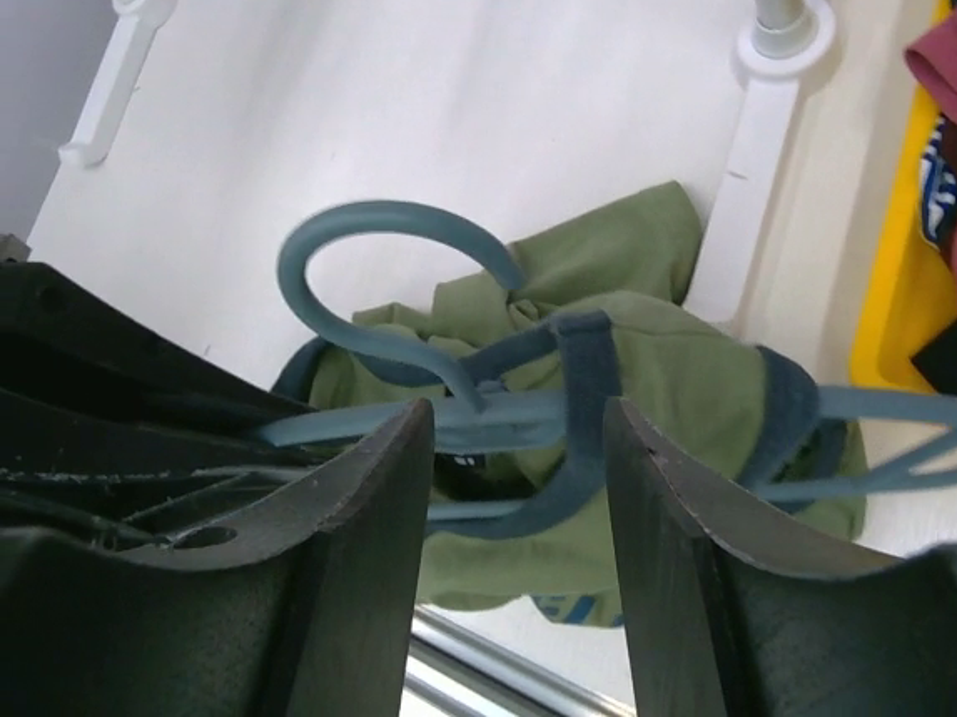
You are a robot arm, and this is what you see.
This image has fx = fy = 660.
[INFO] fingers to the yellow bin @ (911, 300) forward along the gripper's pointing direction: 0.136 meters
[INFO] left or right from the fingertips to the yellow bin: Right
